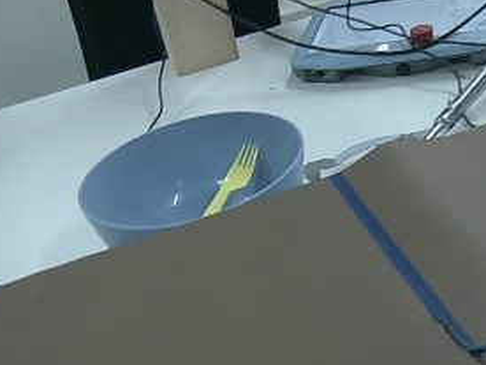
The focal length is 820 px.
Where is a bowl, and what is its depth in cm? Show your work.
Pixel: (154, 186)
Endpoints: (81, 206), (300, 133)
Size in the image = √((300 - 81)² + (206 - 133)²) = 231 px
True size ≈ 19.7 cm
Distance = focal length × true size / size in the image = 820 × 19.7 / 231 = 69.9 cm
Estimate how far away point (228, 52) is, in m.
1.15
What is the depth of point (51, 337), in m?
0.52
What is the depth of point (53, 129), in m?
1.08
